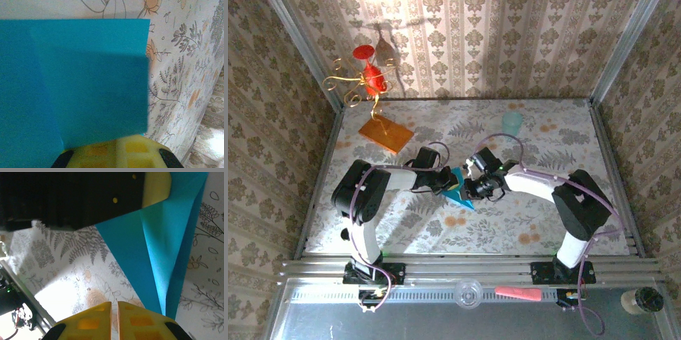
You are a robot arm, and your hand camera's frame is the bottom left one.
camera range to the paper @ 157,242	4 inches
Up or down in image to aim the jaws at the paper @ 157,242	up
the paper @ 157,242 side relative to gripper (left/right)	right
